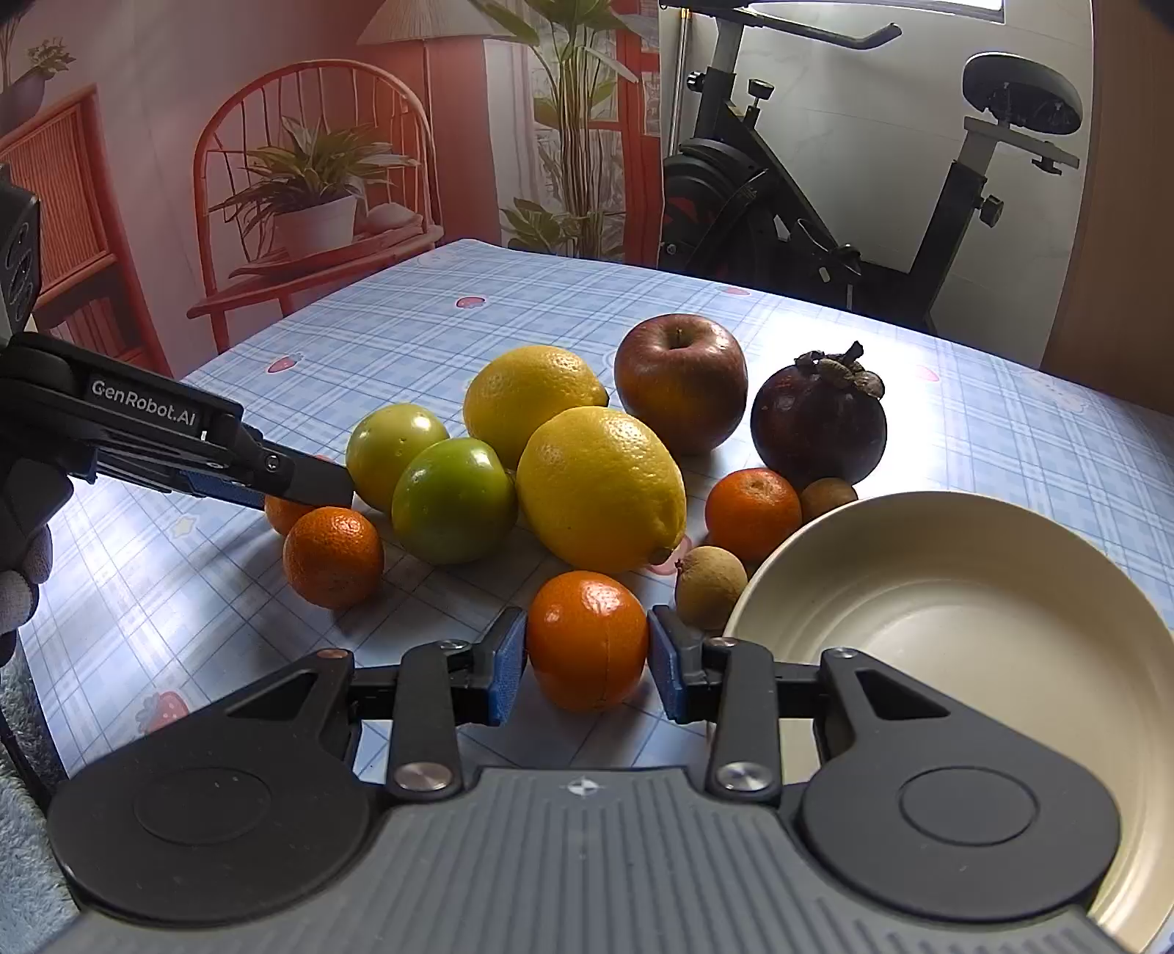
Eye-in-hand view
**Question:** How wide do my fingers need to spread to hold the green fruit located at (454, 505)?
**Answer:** 4.4 cm.

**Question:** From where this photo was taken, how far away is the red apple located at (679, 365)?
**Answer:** 22.3 cm.

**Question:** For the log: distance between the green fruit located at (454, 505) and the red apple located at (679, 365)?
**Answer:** 11.0 cm.

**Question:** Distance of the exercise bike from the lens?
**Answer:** 101.4 cm.

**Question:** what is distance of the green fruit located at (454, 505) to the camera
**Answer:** 17.8 cm.

